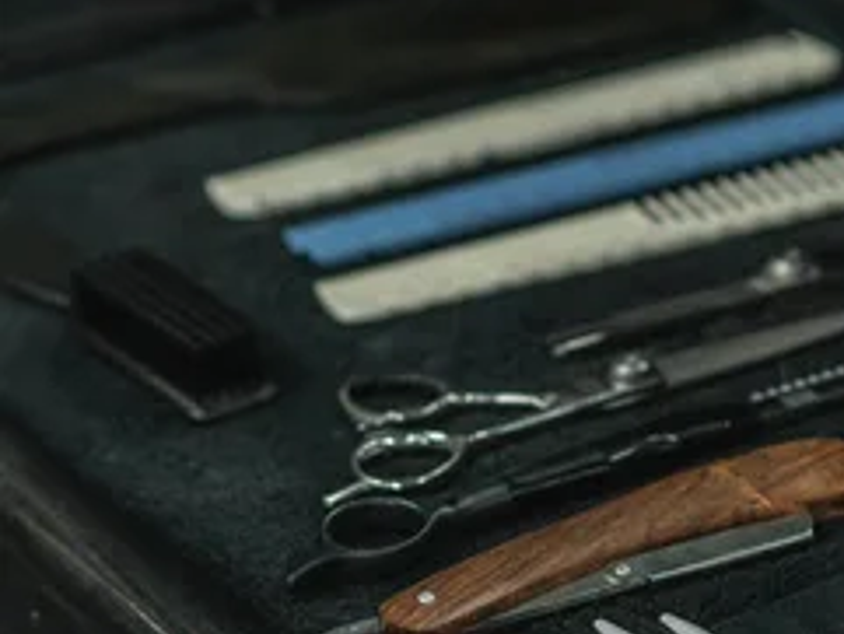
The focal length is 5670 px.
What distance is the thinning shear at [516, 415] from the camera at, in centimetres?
136.7 cm
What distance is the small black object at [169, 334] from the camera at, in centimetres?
138.1 cm
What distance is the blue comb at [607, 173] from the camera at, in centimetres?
147.8 cm
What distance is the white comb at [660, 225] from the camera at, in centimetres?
145.1 cm
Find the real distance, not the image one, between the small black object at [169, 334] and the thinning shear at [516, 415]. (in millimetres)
88 mm
